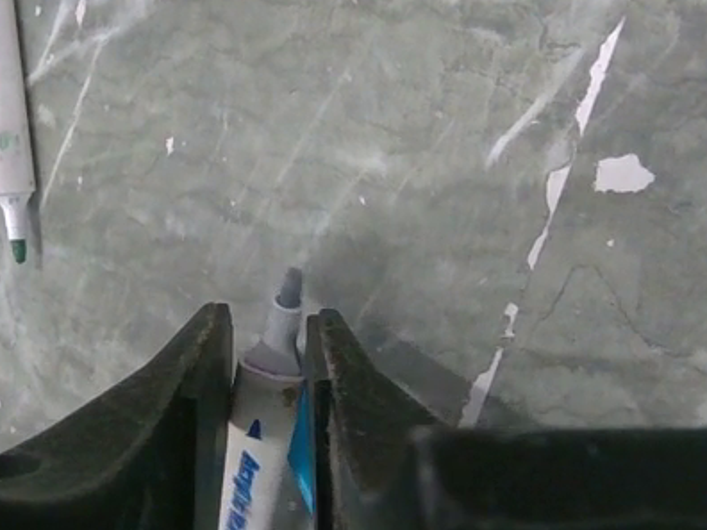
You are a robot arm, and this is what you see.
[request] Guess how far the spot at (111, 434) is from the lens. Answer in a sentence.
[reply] From the viewpoint of this photo, the spot at (111, 434) is 3.3 in away.
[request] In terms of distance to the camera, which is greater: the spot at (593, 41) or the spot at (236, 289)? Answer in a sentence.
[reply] Comparing the spot at (236, 289) and the spot at (593, 41), the more distant object is the spot at (236, 289).
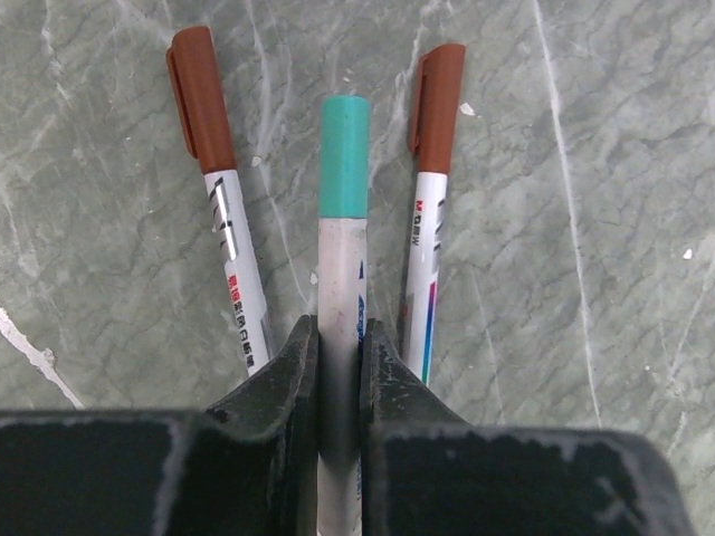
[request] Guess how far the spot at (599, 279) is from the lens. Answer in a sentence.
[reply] From the viewpoint of this photo, the spot at (599, 279) is 7.2 in away.
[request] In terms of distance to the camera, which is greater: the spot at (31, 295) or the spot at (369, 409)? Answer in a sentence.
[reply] Comparing the spot at (369, 409) and the spot at (31, 295), the more distant object is the spot at (31, 295).
